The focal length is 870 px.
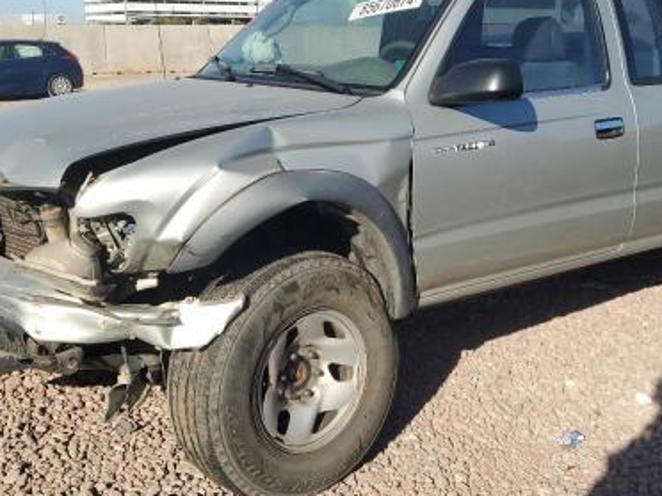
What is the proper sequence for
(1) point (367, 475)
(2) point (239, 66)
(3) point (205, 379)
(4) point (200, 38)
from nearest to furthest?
(3) point (205, 379) < (1) point (367, 475) < (2) point (239, 66) < (4) point (200, 38)

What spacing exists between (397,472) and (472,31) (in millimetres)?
1842

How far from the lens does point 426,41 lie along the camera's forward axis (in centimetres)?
351

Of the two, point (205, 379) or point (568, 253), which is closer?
point (205, 379)

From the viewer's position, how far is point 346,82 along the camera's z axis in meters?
3.59

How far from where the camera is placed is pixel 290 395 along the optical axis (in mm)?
3208

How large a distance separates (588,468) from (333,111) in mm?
1709

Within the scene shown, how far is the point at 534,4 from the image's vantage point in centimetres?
394

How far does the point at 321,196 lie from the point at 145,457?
1.34 metres

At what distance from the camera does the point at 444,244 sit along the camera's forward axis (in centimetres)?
349

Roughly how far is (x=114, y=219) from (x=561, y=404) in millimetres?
2193

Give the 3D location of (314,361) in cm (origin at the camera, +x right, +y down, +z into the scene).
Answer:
(-6, 42, 325)

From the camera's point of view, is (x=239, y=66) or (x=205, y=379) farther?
(x=239, y=66)

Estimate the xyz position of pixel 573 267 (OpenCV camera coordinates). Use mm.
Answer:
(1140, 93, 4018)

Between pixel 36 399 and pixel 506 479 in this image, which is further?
pixel 36 399

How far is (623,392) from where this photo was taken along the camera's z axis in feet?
13.2

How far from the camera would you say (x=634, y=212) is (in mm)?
4077

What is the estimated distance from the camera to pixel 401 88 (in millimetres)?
3410

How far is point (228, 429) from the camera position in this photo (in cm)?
296

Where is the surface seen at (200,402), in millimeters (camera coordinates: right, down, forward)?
(-424, 505, 2940)

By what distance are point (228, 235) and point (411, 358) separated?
6.17ft

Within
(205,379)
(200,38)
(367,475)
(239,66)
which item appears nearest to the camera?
(205,379)

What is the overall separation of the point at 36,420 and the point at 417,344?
1.89m
